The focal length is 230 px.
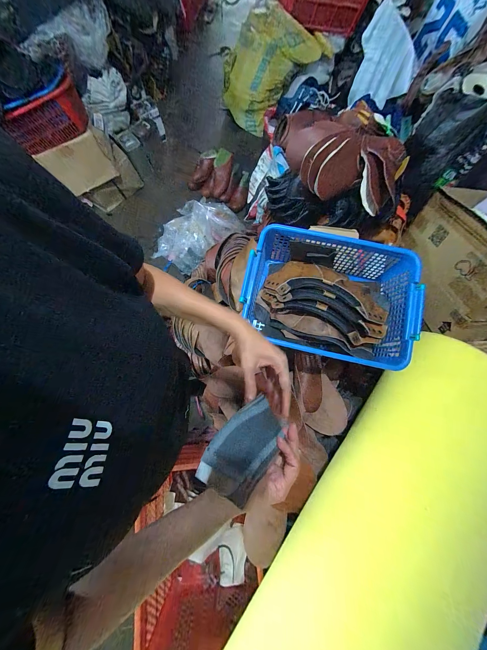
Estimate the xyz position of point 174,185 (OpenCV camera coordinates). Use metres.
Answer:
(-0.463, -0.940, 1.562)

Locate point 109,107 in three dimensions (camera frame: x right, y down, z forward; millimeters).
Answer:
(-842, -1364, 1456)

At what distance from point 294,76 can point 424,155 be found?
115.6 cm

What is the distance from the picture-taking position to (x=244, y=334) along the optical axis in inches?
14.97

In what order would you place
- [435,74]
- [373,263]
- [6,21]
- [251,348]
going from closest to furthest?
[251,348]
[373,263]
[435,74]
[6,21]

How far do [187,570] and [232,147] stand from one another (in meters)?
2.436

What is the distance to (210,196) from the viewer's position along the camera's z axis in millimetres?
1535

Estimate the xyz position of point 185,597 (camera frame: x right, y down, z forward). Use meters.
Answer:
(-0.195, 0.923, 0.785)

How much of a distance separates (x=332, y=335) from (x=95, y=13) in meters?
1.998

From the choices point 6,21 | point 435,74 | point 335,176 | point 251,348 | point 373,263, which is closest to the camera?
point 251,348

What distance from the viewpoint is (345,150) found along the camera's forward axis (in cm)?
68.9

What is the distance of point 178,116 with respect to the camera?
70.88 inches

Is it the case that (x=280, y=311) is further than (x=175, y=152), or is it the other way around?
(x=175, y=152)

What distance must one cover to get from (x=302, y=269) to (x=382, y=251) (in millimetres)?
208

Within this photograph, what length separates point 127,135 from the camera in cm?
146.6

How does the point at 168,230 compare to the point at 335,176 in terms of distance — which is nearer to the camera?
the point at 335,176

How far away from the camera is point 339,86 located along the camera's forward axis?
5.419 feet

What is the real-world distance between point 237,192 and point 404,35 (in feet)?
3.058

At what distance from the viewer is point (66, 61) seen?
122.8cm

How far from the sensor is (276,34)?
1301mm

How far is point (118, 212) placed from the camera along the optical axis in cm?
155.5

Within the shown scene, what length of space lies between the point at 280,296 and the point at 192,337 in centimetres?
57.6

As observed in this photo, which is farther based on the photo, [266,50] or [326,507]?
[266,50]
